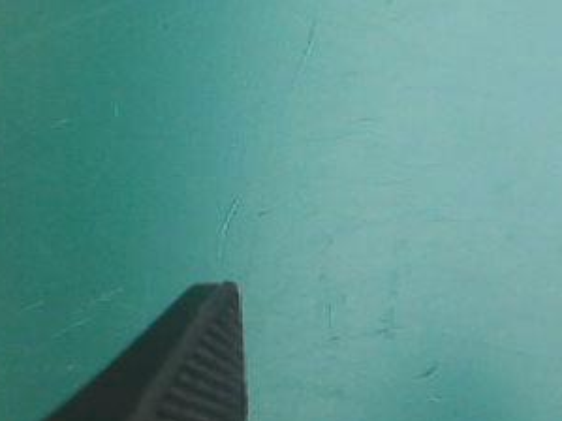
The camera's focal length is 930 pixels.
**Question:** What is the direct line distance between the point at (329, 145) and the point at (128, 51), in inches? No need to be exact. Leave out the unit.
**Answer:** 4

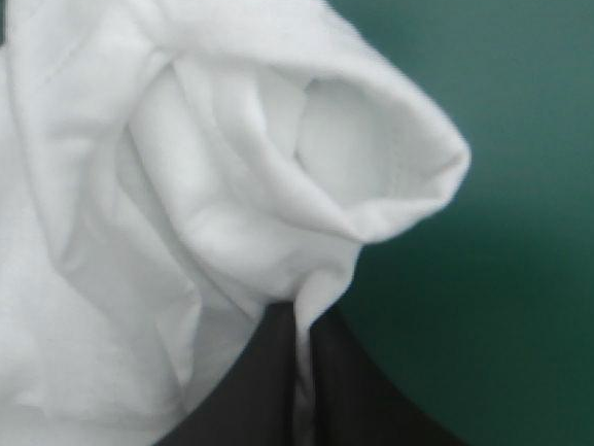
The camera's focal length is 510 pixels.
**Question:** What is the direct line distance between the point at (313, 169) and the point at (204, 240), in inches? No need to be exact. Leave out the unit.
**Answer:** 1

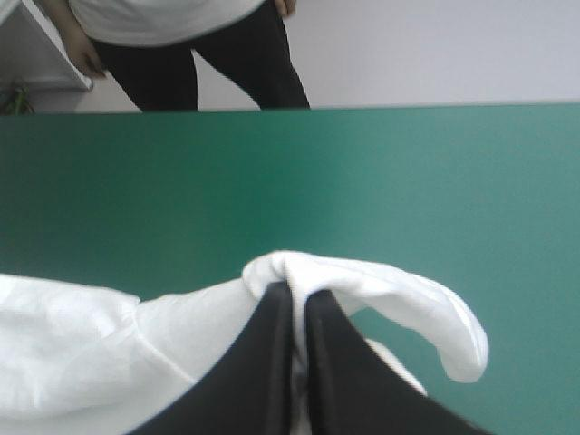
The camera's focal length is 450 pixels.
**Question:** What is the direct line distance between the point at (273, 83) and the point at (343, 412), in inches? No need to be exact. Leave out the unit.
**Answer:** 45

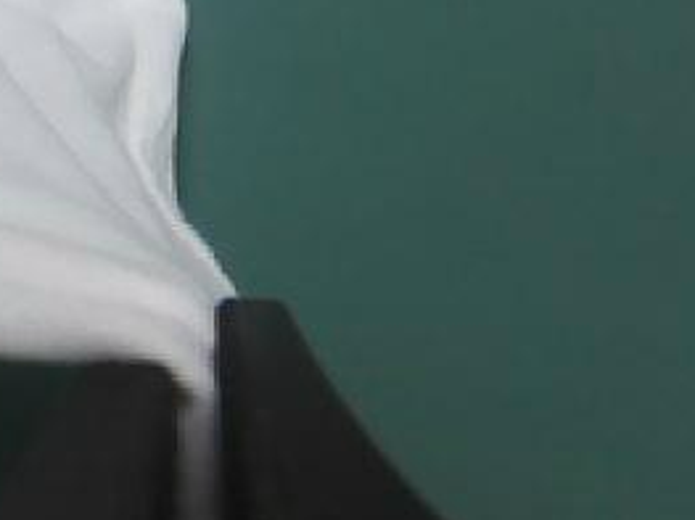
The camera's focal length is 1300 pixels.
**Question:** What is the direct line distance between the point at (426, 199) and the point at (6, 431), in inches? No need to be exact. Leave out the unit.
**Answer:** 3

